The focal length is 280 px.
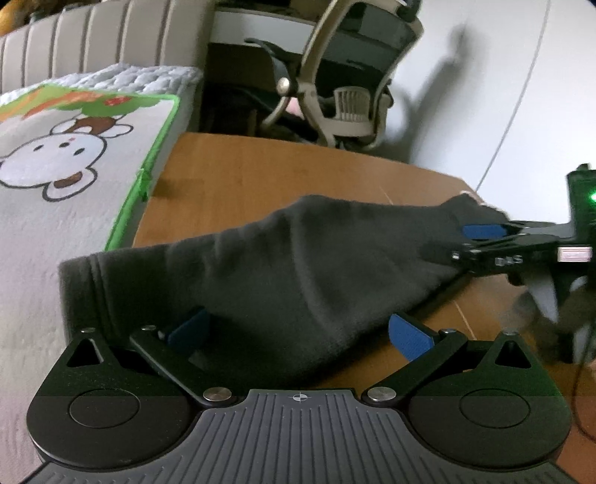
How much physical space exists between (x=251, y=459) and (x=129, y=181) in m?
0.263

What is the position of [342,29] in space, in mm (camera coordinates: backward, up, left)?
(-633, 636, -128)

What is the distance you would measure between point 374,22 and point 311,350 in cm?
93.1

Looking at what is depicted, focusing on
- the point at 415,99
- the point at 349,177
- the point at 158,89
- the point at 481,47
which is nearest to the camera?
the point at 349,177

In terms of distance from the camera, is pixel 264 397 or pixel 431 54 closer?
pixel 264 397

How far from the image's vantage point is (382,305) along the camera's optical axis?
170 mm

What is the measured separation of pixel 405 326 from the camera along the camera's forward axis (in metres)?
0.117

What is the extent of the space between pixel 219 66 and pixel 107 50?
60.9cm

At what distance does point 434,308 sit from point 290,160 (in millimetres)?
221

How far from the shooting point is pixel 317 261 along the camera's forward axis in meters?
0.188

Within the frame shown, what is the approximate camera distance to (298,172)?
29.2 cm

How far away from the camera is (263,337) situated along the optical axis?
0.473ft

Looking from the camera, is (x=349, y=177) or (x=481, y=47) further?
(x=481, y=47)

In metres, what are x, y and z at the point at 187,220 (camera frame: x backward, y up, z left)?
(-0.210, 0.020, 0.089)

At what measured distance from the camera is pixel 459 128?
2.761ft

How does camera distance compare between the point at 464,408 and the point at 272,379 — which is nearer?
the point at 464,408

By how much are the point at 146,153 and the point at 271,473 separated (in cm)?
32.0

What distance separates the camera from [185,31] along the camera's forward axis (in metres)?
0.777

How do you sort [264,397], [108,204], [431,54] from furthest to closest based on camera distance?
[431,54]
[108,204]
[264,397]

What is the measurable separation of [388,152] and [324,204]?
1249mm

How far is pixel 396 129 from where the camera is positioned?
122.5cm

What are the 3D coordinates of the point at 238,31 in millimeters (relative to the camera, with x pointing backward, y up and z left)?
(-895, 900, 257)

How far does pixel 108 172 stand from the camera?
0.234 metres
